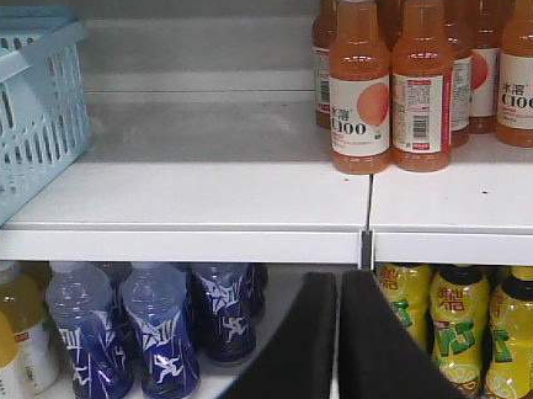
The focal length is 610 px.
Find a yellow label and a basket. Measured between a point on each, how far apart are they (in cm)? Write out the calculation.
Yellow label: pixel (458, 307), depth ≈ 67.4 cm
Basket: pixel (15, 100), depth ≈ 57.2 cm
Difference across the image ≈ 48.5 cm
Depth difference = 67.4 - 57.2 = 10.2 cm
Distance = √(difference across the image² + depth difference²) = √(48.5² + 10.2²) = 49.6 cm
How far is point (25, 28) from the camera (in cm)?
68.5
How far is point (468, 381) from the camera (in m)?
0.715
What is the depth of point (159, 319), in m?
0.695
